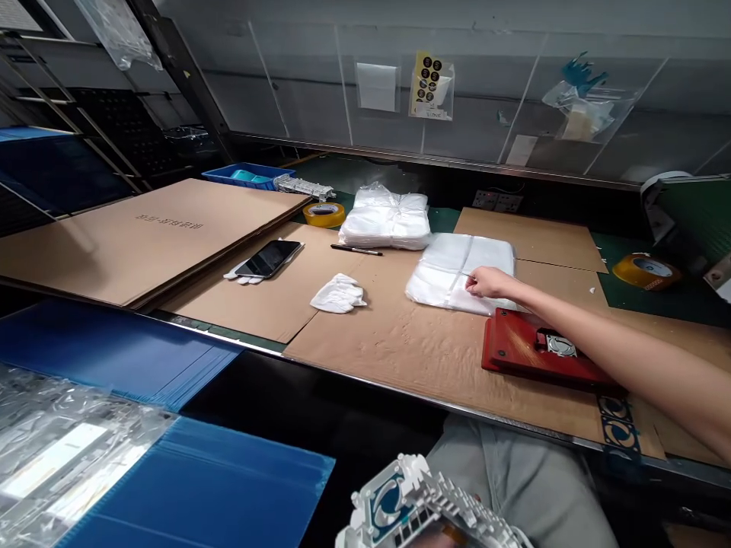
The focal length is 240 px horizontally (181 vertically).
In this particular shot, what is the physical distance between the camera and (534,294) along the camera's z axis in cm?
29.8

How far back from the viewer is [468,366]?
1.195 ft

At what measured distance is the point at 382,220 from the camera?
62.0 cm

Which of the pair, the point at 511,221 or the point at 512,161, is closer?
the point at 512,161

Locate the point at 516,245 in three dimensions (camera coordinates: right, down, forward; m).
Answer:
(0.407, -0.104, 0.597)

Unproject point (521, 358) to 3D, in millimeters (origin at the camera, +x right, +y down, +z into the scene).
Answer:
(215, 157, 306)

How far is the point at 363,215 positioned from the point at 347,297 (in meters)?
0.305

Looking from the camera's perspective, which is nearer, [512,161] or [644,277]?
[644,277]

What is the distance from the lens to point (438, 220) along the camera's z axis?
0.718 meters

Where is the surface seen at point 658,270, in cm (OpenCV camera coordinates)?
(70.7, -1.1, 46.6)

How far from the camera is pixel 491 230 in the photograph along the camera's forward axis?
65.3 cm

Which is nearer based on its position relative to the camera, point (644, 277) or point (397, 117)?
point (644, 277)

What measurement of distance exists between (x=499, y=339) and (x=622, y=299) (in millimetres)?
368

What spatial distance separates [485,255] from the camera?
0.559m

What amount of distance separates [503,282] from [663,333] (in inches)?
14.90

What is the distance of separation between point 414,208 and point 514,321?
49.4 cm

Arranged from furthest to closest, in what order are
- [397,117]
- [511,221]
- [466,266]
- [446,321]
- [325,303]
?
[511,221] → [397,117] → [466,266] → [325,303] → [446,321]

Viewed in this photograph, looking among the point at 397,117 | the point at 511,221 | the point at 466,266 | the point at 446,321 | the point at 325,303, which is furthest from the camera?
the point at 511,221

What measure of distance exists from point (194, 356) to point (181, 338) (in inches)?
2.52

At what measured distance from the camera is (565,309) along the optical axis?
0.849ft

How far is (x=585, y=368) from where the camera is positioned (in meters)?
0.287

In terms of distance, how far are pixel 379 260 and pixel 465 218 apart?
0.349 metres

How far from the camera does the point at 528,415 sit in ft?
0.982
